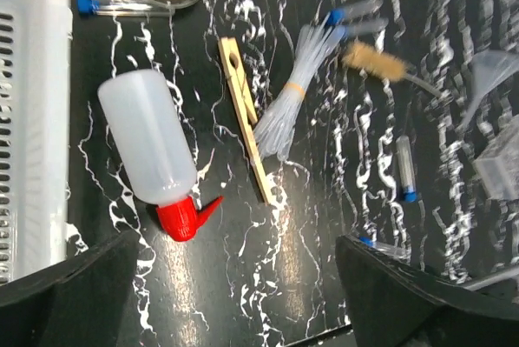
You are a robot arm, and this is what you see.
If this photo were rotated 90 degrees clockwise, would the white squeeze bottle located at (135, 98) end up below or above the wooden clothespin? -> above
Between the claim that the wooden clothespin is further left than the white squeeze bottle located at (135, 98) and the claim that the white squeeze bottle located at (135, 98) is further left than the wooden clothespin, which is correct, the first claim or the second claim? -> the second claim
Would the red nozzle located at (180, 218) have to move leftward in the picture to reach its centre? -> no
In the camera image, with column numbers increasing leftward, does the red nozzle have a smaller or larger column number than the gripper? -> larger
